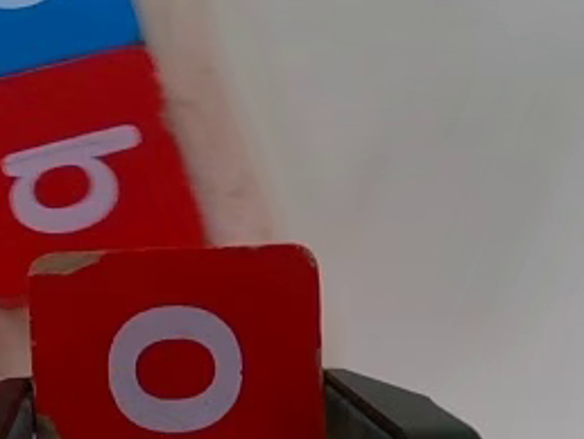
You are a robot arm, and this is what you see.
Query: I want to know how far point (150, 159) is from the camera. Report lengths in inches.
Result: About 4.8 in.
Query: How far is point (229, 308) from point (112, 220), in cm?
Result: About 3.0 cm.
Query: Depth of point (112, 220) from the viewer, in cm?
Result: About 11.9 cm.
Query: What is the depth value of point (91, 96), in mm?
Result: About 124 mm.
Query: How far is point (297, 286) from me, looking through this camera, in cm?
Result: About 9.9 cm.
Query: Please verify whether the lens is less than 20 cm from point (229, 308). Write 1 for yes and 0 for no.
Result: 1
